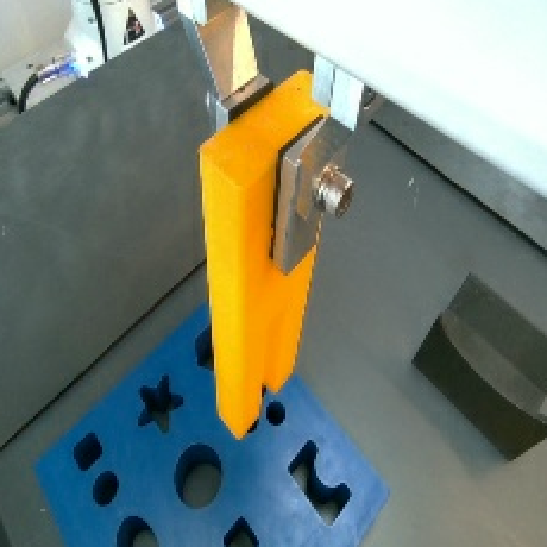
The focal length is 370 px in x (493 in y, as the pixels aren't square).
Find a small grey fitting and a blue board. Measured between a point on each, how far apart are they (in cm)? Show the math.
Small grey fitting: at (334, 191), depth: about 11.4 cm
Blue board: at (89, 481), depth: about 33.0 cm
Gap in the image plane: about 22.1 cm
Depth gap = 33.0 - 11.4 = 21.6 cm
Straight-line distance = sqrt(gap in the image plane^2 + depth gap^2) = sqrt(22.1^2 + 21.6^2) = 30.9 cm
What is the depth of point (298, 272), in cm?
17.2
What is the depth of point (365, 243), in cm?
50.6
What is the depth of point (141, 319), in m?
0.461
